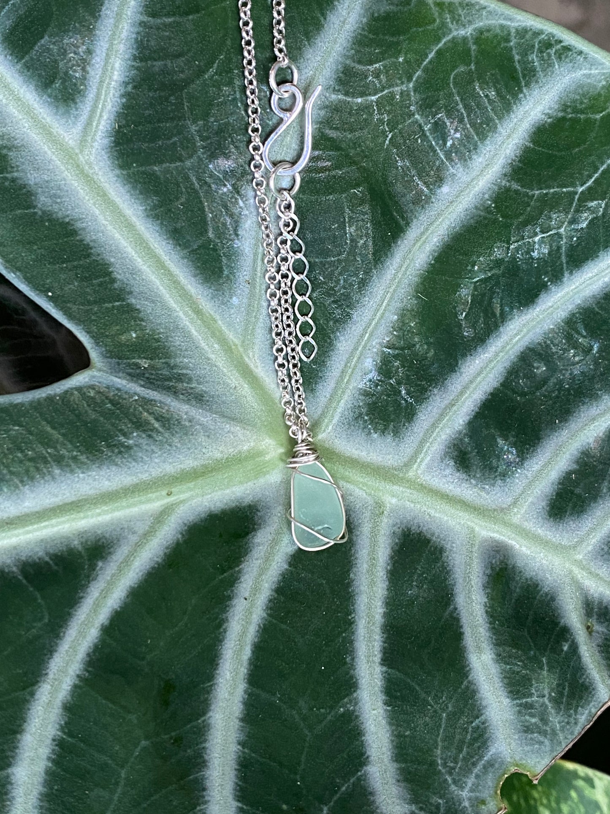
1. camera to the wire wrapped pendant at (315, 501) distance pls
0.231m
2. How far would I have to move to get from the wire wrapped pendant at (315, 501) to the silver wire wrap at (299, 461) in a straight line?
0.010m
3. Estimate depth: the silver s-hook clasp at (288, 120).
0.227m
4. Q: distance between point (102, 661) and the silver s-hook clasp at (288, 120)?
0.124m
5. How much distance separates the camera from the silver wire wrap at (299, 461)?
0.230m
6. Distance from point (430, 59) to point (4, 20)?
0.091m
